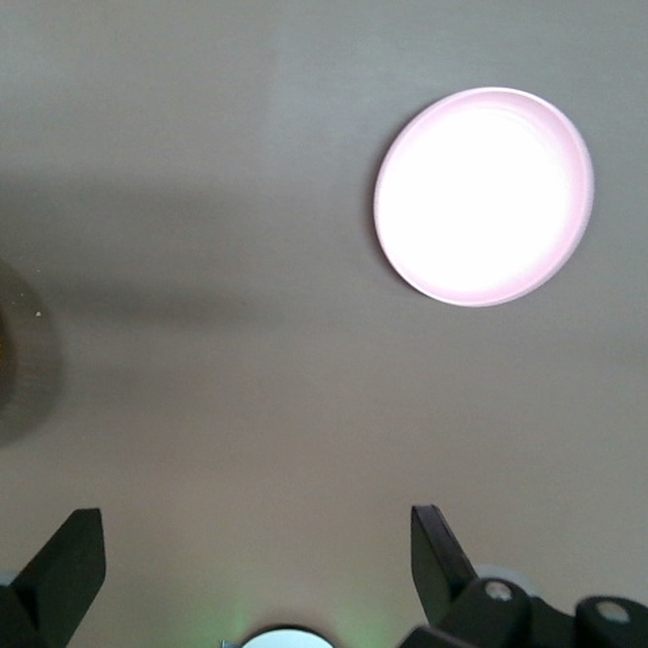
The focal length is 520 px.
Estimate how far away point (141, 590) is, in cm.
65.3
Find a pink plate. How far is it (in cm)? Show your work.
Position in the image: (485, 185)
Edges: (403, 276), (564, 116)
Apparent size = √((564 − 403)² + (276 − 116)²) = 227 px
Actual size ≈ 19.8 cm
Distance from the camera = focal length × actual size ÷ apparent size = 520 × 19.8 ÷ 227 = 45.4 cm
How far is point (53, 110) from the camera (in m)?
0.477
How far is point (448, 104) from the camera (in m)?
0.457
